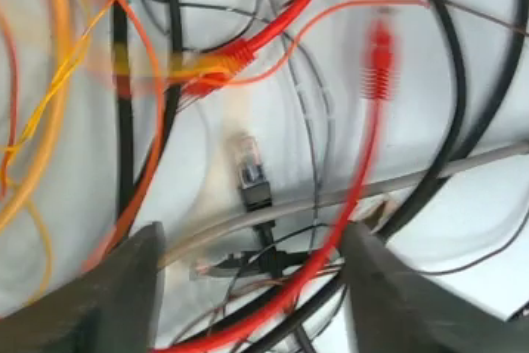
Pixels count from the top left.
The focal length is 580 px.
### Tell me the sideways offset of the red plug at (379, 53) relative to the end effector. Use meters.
right by 0.060 meters

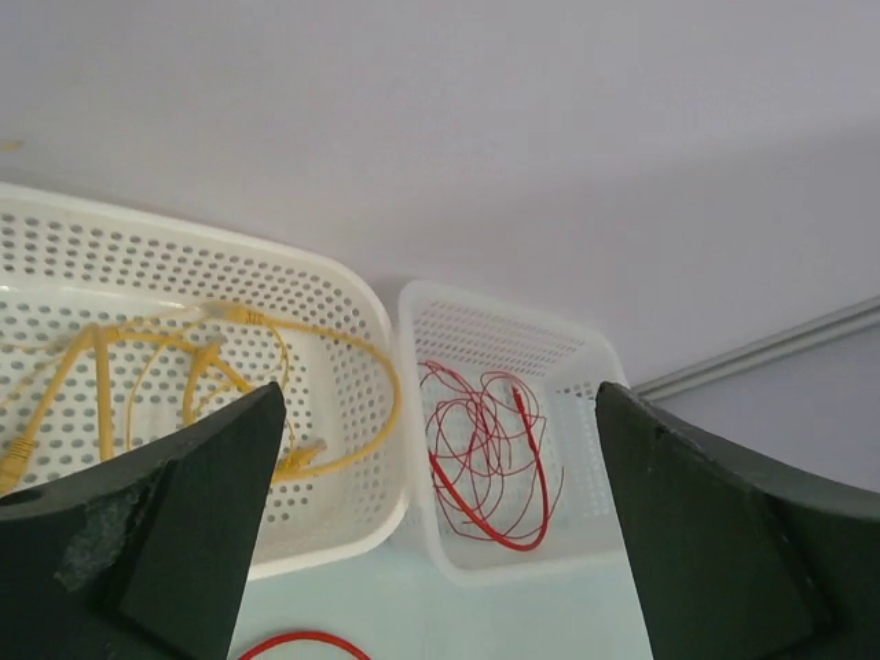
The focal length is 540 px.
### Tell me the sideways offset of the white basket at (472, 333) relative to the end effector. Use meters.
right by 0.033 meters

